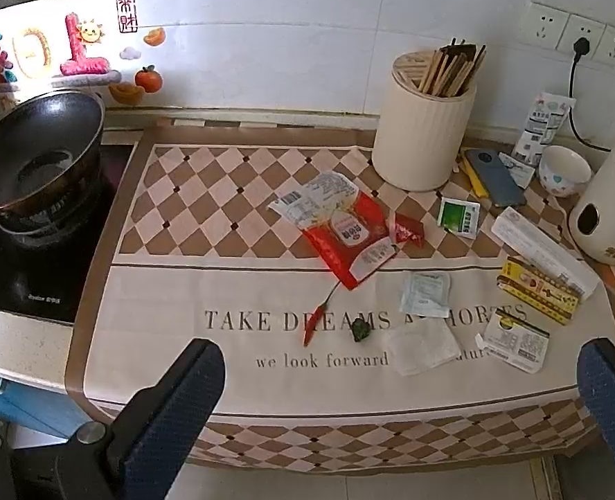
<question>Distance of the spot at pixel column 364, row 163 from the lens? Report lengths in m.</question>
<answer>approx. 0.798 m</answer>
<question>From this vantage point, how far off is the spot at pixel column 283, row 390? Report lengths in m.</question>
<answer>approx. 0.538 m</answer>
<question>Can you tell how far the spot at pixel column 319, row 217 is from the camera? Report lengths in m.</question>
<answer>approx. 0.691 m</answer>
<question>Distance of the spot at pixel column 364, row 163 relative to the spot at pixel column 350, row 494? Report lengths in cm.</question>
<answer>approx. 95.2 cm</answer>
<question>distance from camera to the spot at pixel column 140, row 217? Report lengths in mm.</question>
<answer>approx. 708 mm</answer>
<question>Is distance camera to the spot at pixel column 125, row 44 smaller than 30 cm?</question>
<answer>no</answer>
